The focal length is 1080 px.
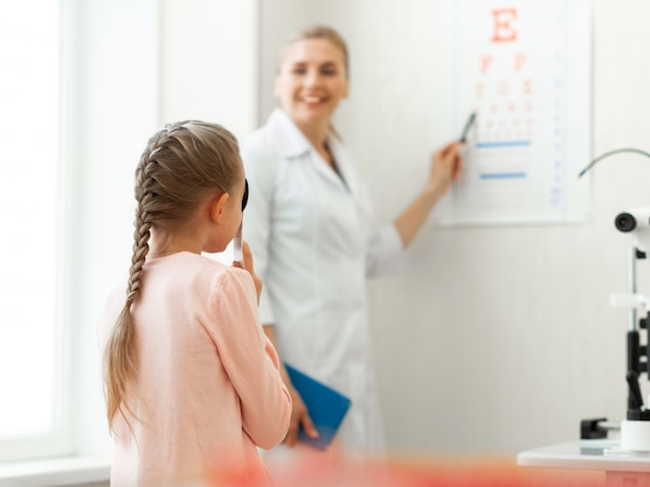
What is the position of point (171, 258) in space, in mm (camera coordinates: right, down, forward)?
(-230, 23, 1616)

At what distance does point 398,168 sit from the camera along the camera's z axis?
3.23 meters

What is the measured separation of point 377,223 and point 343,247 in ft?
1.25

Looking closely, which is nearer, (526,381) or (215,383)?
(215,383)

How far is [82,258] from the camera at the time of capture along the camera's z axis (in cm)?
291

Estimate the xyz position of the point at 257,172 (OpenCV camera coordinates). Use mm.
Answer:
(-171, -182, 2754)

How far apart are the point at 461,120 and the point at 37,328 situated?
4.33 ft

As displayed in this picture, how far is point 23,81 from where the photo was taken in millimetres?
2804

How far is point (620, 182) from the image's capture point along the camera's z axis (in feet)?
9.50

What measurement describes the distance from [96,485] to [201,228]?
1.16 meters

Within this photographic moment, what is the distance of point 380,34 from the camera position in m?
3.26

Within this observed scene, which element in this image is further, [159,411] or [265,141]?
[265,141]

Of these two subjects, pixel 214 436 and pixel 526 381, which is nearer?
pixel 214 436

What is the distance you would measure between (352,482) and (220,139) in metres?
0.85

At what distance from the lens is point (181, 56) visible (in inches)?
115

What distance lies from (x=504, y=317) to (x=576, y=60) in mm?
745

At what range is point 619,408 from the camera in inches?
114

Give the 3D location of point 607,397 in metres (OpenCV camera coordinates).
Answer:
(0.76, 0.42, 2.91)

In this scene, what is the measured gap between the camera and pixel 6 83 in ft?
9.04

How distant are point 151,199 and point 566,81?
1694mm

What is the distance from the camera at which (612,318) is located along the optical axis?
2909 mm
